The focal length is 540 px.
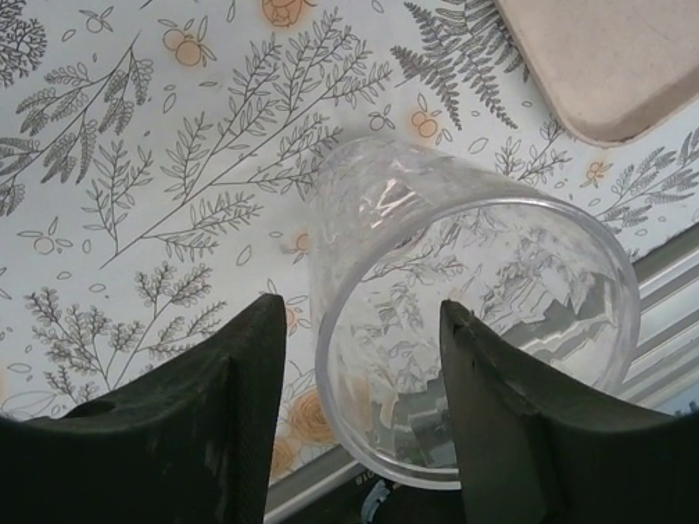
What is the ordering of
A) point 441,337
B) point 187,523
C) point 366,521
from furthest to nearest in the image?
point 366,521, point 441,337, point 187,523

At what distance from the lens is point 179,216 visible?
0.247 m

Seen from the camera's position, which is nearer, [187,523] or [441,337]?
[187,523]

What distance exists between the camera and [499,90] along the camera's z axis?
249 millimetres

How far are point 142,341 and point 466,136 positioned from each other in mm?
186

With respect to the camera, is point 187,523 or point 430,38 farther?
point 430,38

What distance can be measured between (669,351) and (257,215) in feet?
0.861

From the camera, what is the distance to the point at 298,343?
0.931 feet

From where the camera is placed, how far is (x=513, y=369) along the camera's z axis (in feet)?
0.306

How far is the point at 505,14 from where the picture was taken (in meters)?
0.224

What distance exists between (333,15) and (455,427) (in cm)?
17.6

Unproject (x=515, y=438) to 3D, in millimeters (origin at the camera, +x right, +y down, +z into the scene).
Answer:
(23, 25, 76)

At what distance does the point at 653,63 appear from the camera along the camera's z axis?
25.2 centimetres

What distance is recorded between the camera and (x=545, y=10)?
23.4 cm

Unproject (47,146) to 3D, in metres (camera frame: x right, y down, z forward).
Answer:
(-0.127, -0.049, 0.226)

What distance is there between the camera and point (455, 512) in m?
0.291

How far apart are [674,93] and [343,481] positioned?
10.90 inches
